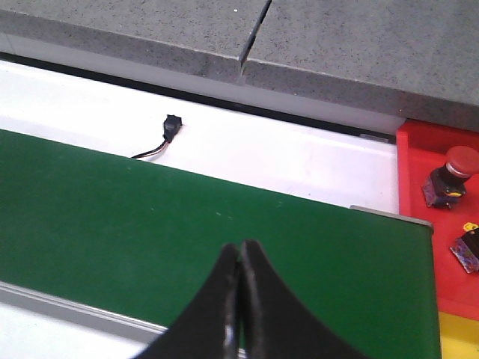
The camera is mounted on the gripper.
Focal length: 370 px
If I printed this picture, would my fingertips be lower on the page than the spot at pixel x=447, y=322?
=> no
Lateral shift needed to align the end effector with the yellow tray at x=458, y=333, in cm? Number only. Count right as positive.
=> 20.2
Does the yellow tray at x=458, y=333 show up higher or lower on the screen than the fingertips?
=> lower
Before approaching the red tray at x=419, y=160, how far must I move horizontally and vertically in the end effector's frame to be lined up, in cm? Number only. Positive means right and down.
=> (23.5, 8.8)
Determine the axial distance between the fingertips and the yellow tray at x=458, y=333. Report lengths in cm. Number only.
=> 17.5
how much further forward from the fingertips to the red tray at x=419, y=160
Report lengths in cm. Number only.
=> 36.8
